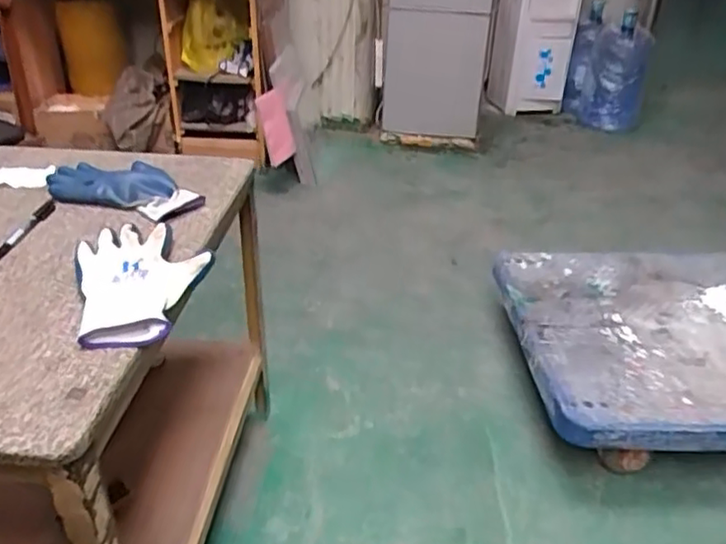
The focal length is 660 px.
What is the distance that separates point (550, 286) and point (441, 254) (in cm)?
57.8

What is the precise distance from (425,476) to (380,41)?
1.74 meters

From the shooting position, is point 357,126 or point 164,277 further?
point 357,126

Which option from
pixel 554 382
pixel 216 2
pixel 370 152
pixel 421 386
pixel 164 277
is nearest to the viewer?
pixel 164 277

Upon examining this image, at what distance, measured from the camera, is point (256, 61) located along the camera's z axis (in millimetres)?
2089

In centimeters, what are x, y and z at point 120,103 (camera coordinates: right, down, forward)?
(-83.9, -58.2, 226.7)

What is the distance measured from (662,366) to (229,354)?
2.573 feet

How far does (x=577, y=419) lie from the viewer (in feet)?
3.49

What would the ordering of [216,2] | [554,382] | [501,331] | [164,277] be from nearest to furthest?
[164,277] → [554,382] → [501,331] → [216,2]

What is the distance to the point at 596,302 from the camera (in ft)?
4.47

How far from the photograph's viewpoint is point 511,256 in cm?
148.6

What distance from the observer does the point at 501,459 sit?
1.21 m

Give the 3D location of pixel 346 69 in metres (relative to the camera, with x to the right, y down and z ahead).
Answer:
(-0.061, -0.774, 2.506)

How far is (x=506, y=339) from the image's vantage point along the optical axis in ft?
4.75

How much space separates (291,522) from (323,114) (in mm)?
1799

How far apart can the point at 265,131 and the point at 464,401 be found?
3.867ft

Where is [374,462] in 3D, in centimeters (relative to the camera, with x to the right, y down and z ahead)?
(2.0, 33.8, 116.0)

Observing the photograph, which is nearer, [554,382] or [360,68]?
[554,382]

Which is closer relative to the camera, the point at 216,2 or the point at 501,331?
the point at 501,331

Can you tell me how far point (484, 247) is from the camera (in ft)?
6.11

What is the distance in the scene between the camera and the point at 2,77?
2.08 m

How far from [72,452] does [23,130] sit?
1.15m

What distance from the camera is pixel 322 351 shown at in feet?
4.71
